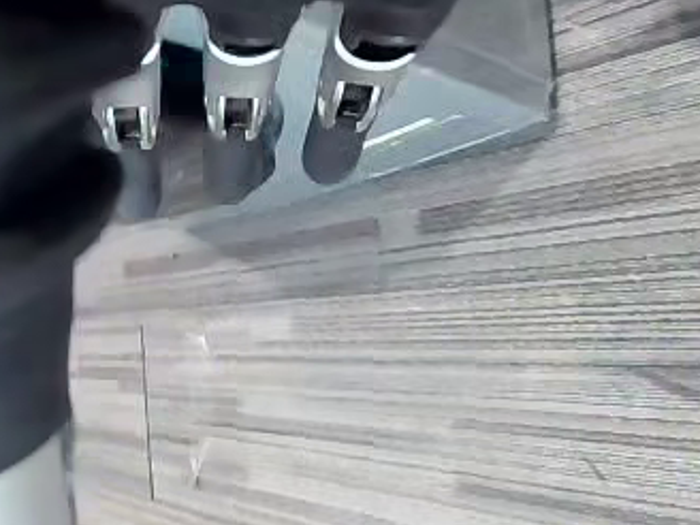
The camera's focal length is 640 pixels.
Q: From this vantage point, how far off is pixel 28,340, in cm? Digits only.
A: 5.6
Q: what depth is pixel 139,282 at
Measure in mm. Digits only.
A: 1046
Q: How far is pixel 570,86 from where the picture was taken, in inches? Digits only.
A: 24.9
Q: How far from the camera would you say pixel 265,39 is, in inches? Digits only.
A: 4.6
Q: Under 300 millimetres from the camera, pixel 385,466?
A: No.
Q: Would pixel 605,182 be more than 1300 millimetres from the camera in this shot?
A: No.
